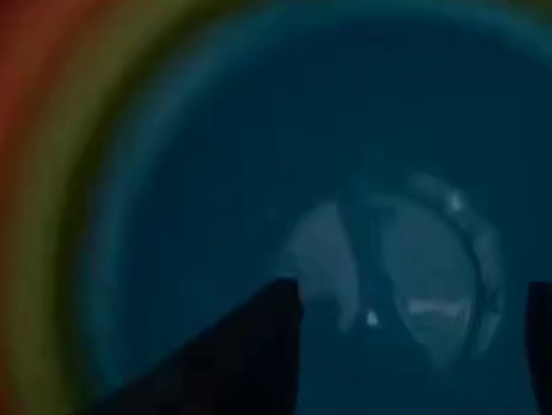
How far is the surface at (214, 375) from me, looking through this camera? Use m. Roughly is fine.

0.07 m

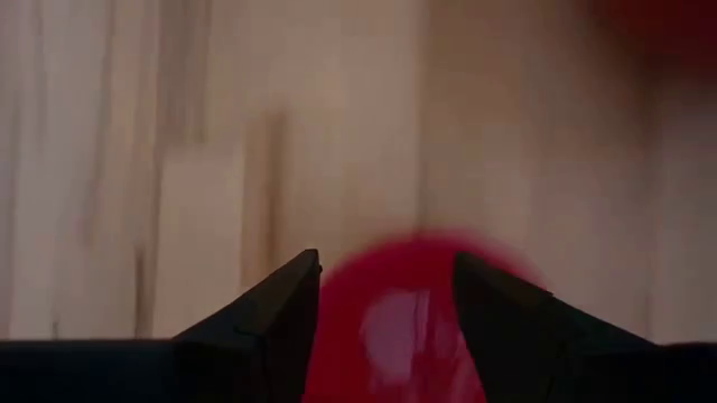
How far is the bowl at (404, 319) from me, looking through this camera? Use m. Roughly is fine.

0.19 m

